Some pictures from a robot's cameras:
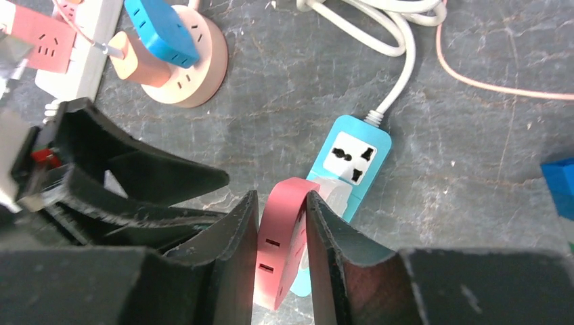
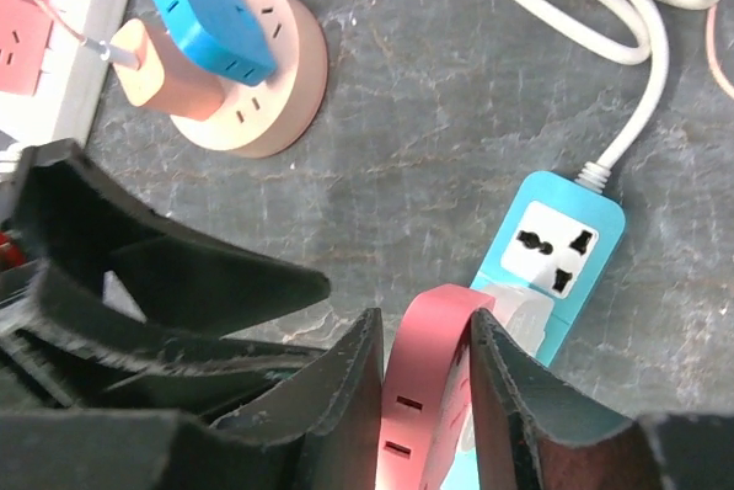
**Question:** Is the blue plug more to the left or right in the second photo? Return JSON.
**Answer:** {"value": "left"}

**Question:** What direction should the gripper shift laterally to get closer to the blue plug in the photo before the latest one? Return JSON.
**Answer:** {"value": "left"}

